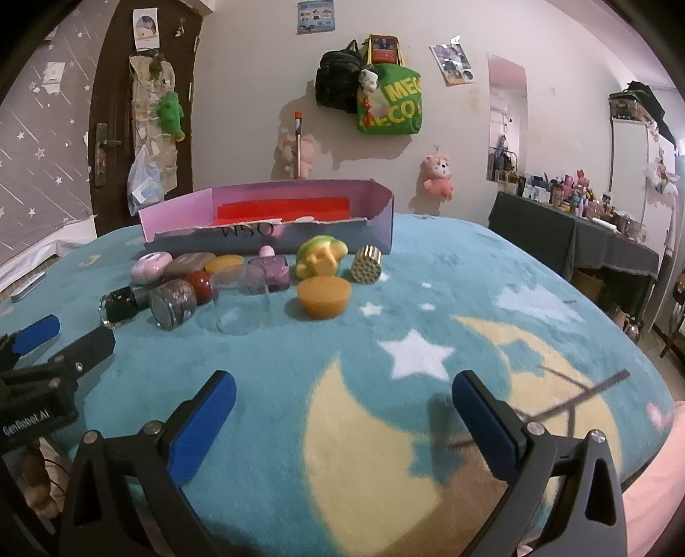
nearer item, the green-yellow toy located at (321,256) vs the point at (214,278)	point at (214,278)
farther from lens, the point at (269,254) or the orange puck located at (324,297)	point at (269,254)
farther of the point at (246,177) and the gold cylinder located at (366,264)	point at (246,177)
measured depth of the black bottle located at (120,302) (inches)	6.0
